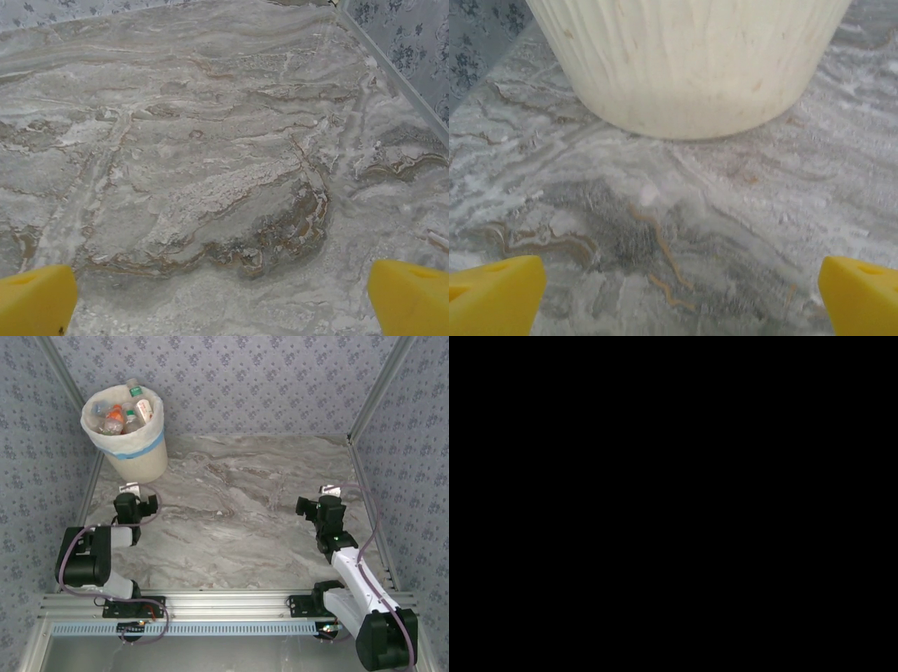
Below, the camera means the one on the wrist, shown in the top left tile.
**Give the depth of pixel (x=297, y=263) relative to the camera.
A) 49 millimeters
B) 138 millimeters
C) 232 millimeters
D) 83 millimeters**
C) 232 millimeters

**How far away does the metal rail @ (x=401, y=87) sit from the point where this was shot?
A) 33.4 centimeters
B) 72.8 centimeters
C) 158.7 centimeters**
A) 33.4 centimeters

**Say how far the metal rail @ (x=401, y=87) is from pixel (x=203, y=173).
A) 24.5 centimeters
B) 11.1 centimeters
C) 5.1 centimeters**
A) 24.5 centimeters

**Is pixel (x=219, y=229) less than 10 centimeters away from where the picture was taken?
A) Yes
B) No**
B) No

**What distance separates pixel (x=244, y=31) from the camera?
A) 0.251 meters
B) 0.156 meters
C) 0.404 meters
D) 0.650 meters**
C) 0.404 meters

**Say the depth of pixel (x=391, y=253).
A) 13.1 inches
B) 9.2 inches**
B) 9.2 inches

